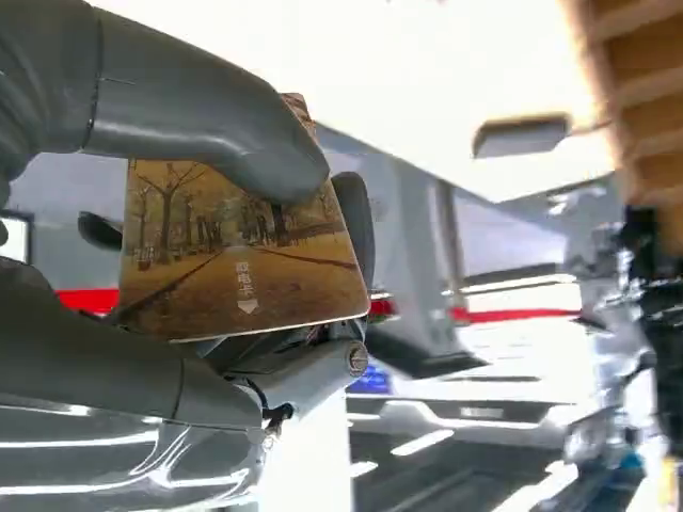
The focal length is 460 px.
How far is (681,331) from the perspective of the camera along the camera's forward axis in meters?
1.758

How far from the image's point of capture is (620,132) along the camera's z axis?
16.0 cm

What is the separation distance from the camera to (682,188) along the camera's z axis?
173 mm

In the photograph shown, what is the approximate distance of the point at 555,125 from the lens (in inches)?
15.01

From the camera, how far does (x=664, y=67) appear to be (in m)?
0.138

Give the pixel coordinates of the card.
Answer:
(239, 261)

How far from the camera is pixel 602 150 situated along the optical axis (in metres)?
0.470

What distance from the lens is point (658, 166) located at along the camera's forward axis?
0.583ft
